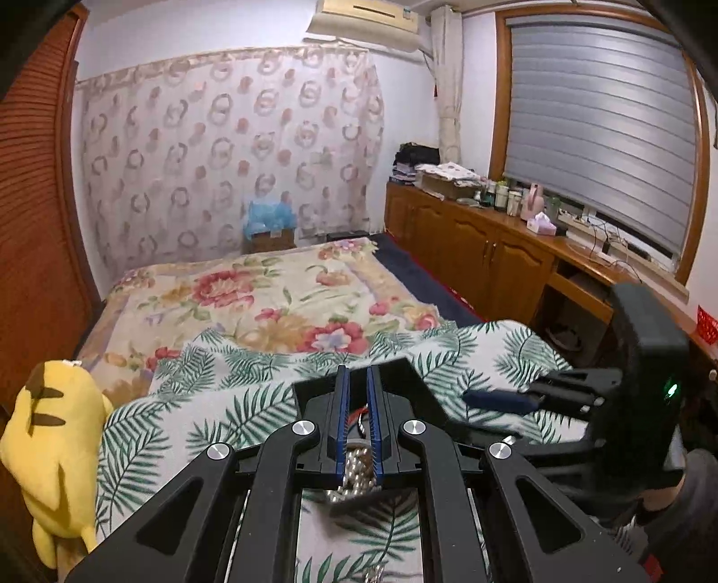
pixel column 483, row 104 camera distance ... 5 feet
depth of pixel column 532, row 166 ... 5 feet
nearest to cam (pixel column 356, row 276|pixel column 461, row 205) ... Pixel column 356, row 276
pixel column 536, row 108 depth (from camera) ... 4 feet
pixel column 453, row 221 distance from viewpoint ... 5 feet
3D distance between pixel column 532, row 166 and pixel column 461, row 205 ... 2 feet
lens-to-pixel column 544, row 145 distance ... 4 feet
